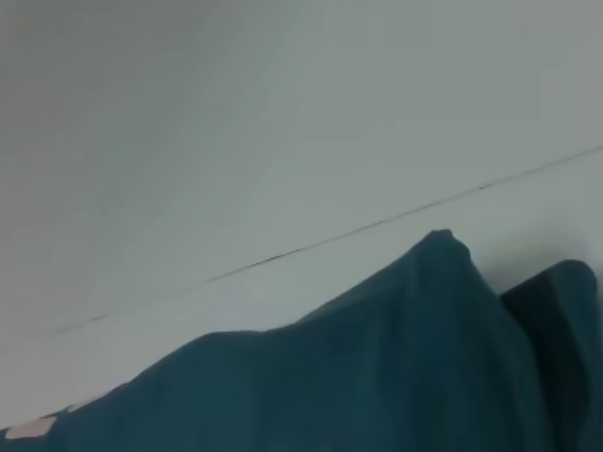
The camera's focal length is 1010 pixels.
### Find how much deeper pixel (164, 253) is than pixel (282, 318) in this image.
Around 9.7 centimeters.

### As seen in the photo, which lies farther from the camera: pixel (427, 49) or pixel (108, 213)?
Pixel (108, 213).

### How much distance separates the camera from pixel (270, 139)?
Around 56.6 centimeters.

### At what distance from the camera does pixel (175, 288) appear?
Around 52.0 centimeters.

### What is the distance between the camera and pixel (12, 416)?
Around 52.8 centimeters.

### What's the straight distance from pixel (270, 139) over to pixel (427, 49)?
Around 10.1 centimeters.

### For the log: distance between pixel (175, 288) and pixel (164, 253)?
Around 3.5 centimeters.

